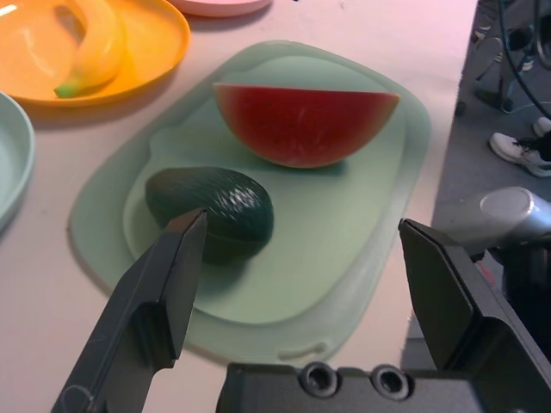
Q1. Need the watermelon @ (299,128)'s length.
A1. ~0.111 meters.

